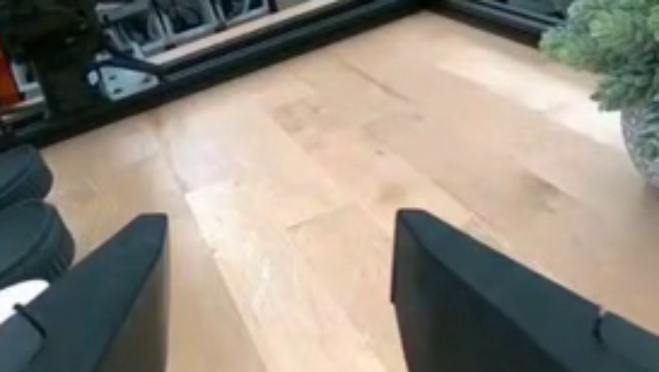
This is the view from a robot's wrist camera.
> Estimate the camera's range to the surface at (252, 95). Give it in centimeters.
73.2 cm
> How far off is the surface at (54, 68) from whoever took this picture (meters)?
0.705 m
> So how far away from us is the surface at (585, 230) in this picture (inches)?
16.7 in
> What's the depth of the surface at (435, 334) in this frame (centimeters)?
9.4 cm
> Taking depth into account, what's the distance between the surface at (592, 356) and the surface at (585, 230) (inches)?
14.5 in
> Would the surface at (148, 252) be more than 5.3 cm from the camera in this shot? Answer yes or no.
Yes
